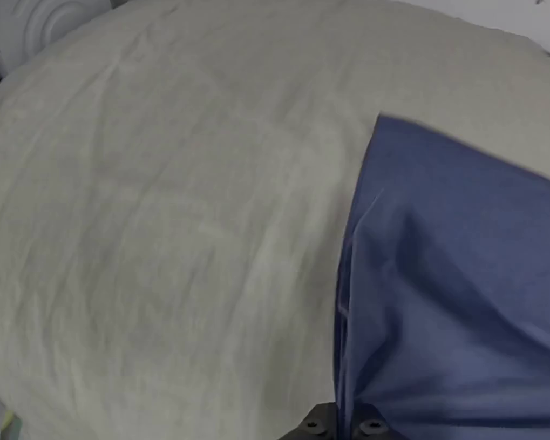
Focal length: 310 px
3D distance between the spot at x=425, y=84 and the spot at x=196, y=312 (millimetres): 380
the spot at x=129, y=433 ↔ the spot at x=263, y=38 distance (millimetres): 518
more remote of the spot at x=407, y=80 and the spot at x=98, y=218: spot at x=407, y=80
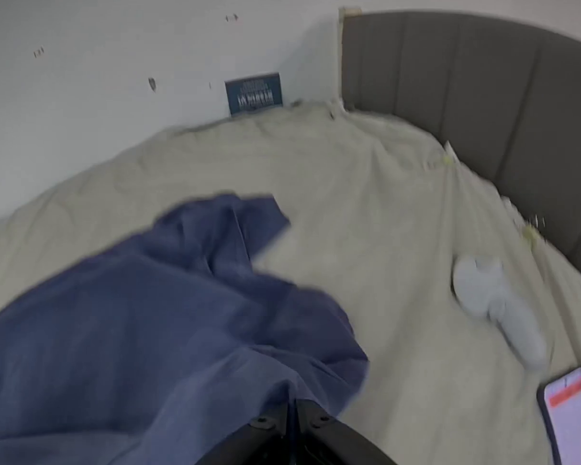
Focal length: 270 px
3D distance between the spot at x=444, y=391 and the spot at x=521, y=271 (millimetres): 176
the spot at x=330, y=66 ↔ the spot at x=257, y=272 distance (millimetres): 849
more remote of the spot at x=444, y=391 and the spot at x=217, y=173: spot at x=217, y=173
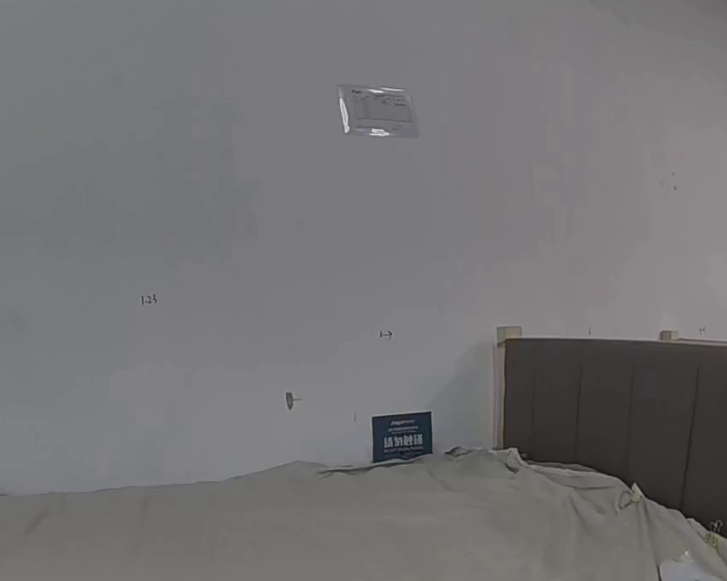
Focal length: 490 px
3D distance between the spot at x=26, y=227 and the spot at x=46, y=209 (millimetres): 72
the spot at x=78, y=429 ↔ the spot at x=395, y=199 distance (millimetres): 1042
more remote of the spot at x=33, y=287 and the spot at x=395, y=199: spot at x=395, y=199
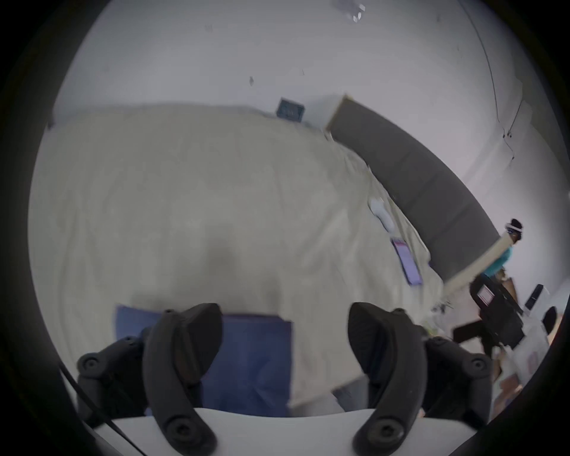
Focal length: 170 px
3D distance between the spot at x=368, y=221 and the spot at x=307, y=185 (millimetres): 222
the spot at x=174, y=257 ↔ the spot at x=152, y=239 distance (millimetres): 53
more remote of the spot at x=152, y=239 and the spot at x=368, y=221: spot at x=368, y=221
